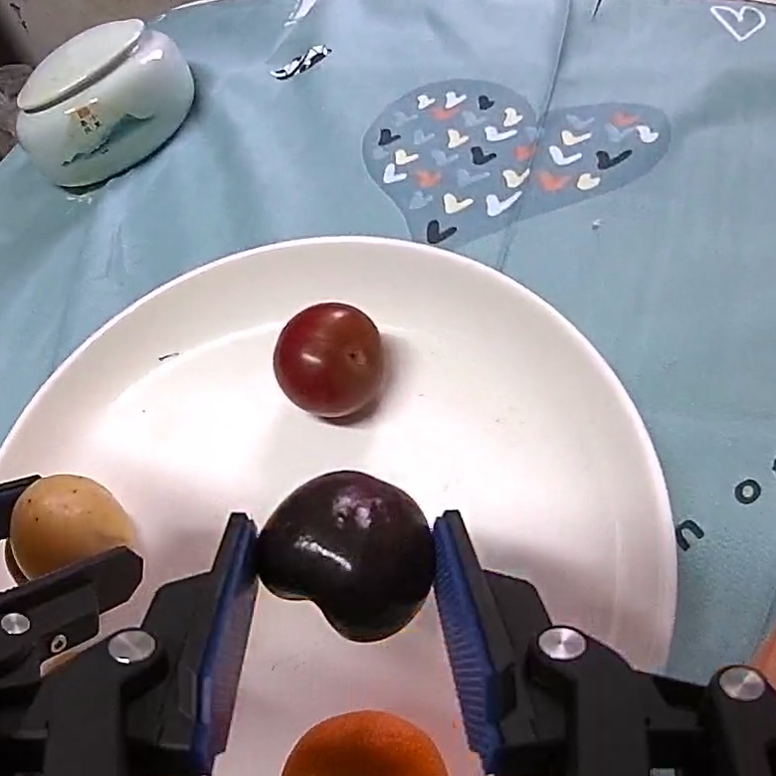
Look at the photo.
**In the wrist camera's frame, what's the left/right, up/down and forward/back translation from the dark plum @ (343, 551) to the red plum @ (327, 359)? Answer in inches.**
0.2 left, 1.5 up, 3.7 forward

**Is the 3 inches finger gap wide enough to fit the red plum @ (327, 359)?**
yes

